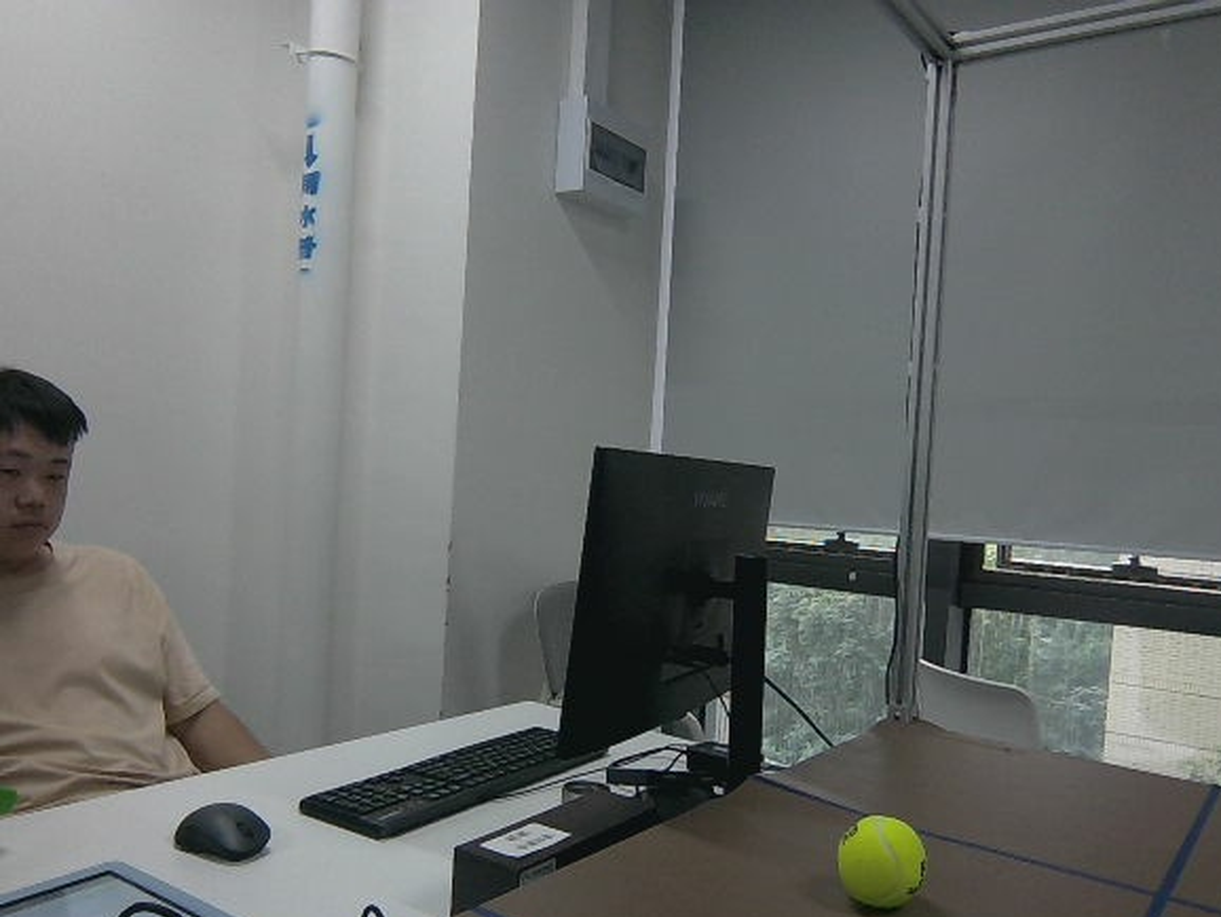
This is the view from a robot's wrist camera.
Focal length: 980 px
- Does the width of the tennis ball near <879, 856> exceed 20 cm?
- No.
